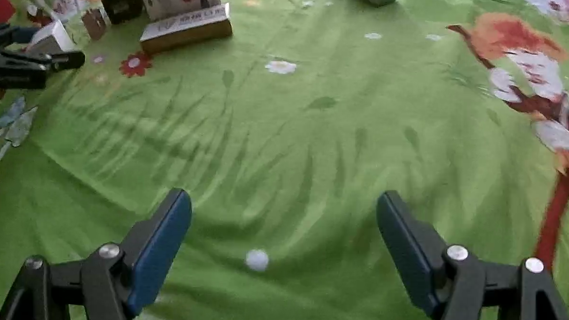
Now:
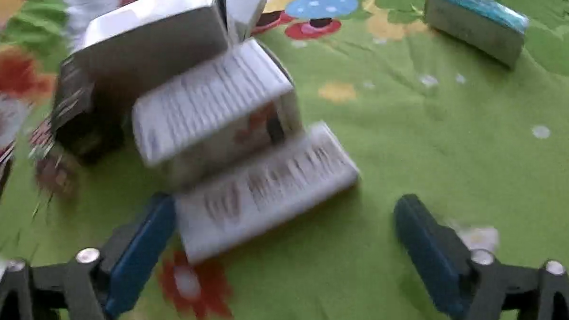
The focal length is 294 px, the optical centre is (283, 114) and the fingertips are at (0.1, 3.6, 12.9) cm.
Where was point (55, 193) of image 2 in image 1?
[89, 32]
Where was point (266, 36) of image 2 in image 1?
out of view
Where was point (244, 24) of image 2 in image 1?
out of view
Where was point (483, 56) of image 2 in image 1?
out of view
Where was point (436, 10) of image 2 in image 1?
out of view
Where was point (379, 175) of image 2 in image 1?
[245, 32]
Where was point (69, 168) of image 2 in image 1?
[104, 20]
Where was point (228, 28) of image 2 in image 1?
out of view
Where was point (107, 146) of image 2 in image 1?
[129, 14]
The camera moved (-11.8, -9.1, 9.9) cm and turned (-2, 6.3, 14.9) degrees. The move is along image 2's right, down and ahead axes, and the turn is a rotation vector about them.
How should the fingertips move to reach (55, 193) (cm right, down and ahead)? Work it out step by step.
In image 1: (89, 32)
Lens distortion: too large to triangulate
Depth by eye ~ 14.2 cm
Right of the camera ~ -14.8 cm
Down from the camera ~ 5.1 cm
From the fingertips = (right, down, depth) - fingertips = (-14.8, 5.1, 14.2) - (0.1, 3.6, 12.9) = (-14.9, 1.5, 1.3) cm
Would closing now pinch that exact spot? no
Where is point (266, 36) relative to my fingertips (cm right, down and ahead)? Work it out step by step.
In image 1: out of view, so can't triangulate
Depth by eye ~ 20.4 cm
Right of the camera = (x - centre x) * depth / focal length = (266 - 283) * 20.4 / 294 = -1.2 cm
Down from the camera = (y - centre y) * depth / focal length = (36 - 114) * 20.4 / 294 = -5.4 cm
From the fingertips = (right, down, depth) - fingertips = (-1.2, -5.4, 20.4) - (0.1, 3.6, 12.9) = (-1.3, -9.0, 7.5) cm
Would closing now pinch that exact spot? no
